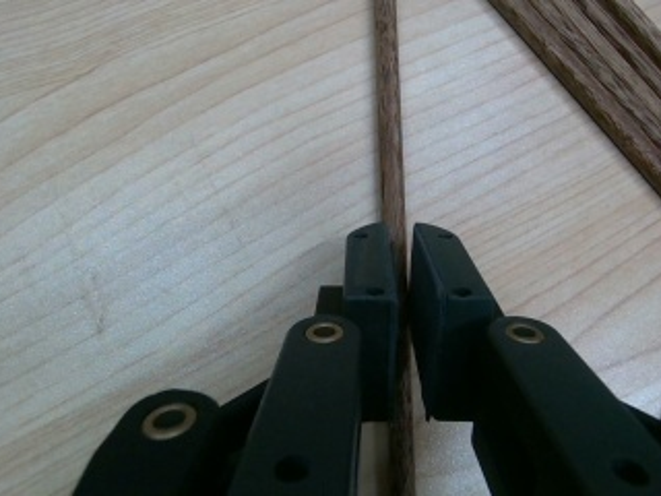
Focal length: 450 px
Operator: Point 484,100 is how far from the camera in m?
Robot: About 0.129 metres
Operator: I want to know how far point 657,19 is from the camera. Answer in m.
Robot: About 0.138 metres
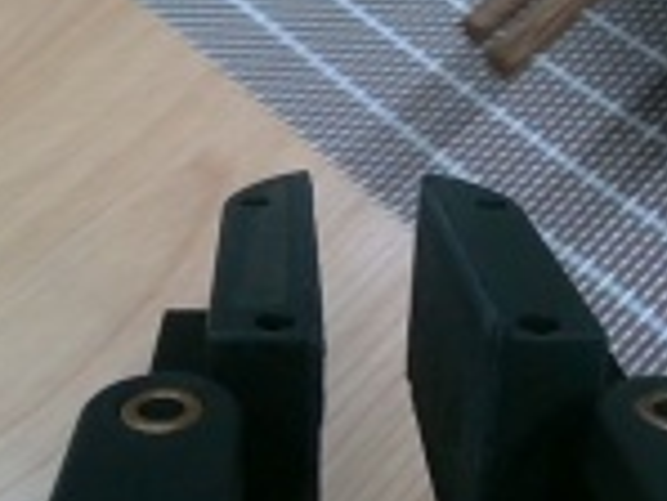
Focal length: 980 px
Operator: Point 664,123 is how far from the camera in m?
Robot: About 0.160 metres
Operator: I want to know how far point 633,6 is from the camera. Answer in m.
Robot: About 0.170 metres
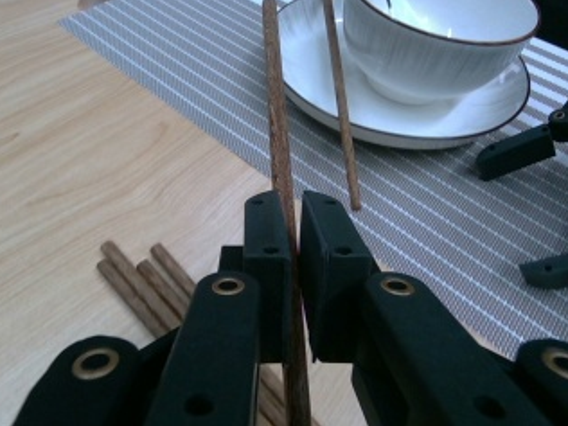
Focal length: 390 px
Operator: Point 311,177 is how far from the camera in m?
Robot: About 0.244 metres
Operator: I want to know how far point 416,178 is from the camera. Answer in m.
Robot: About 0.253 metres
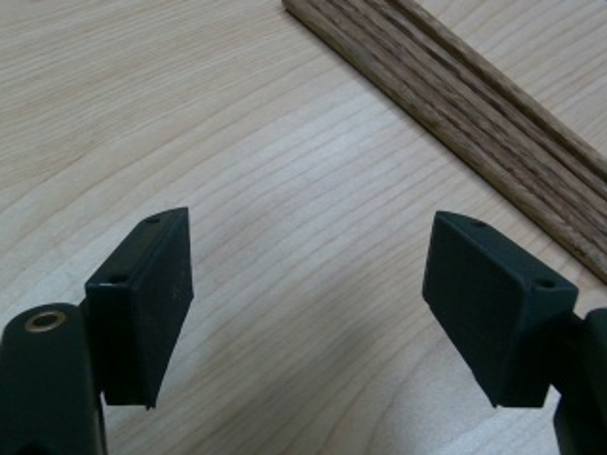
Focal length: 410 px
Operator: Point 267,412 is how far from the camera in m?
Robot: About 0.113 metres
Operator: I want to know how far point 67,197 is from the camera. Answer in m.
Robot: About 0.134 metres
